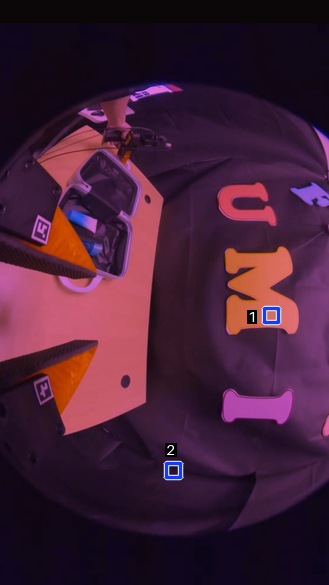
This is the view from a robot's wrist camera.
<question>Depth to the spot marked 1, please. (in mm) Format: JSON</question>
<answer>{"estimate_mm": 673}</answer>
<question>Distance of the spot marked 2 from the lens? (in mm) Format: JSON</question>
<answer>{"estimate_mm": 702}</answer>
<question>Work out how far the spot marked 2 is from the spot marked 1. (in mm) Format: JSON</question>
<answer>{"estimate_mm": 949}</answer>
